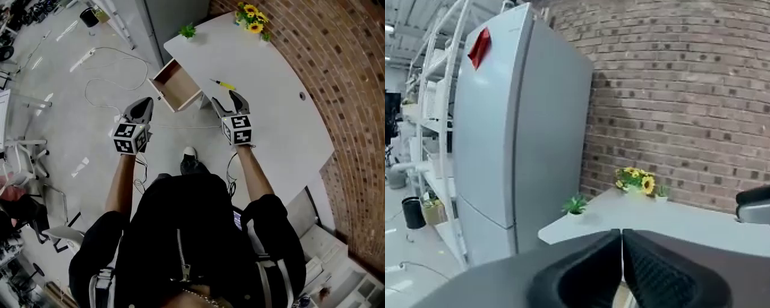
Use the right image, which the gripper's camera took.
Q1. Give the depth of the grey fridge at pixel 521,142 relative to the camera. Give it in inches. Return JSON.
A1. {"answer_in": 25.6}

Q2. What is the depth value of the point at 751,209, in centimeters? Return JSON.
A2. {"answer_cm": 14.6}

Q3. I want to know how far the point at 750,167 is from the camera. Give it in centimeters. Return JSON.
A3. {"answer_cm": 58.0}

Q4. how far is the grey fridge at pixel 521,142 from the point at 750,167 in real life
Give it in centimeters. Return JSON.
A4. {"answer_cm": 106.3}

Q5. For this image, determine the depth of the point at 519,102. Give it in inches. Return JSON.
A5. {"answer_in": 23.8}

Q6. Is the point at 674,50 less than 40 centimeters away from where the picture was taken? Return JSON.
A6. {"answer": false}

